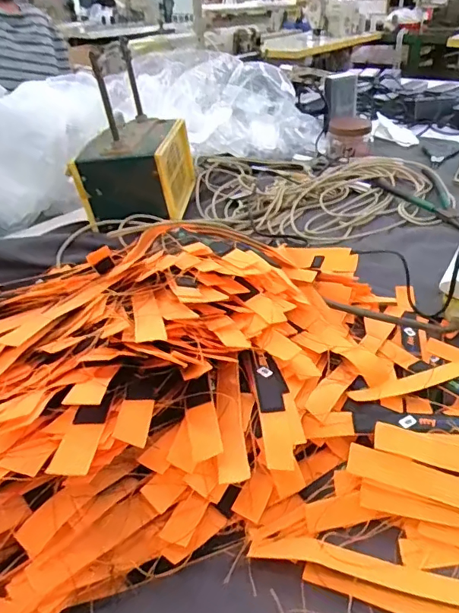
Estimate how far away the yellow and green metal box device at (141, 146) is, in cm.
74.8
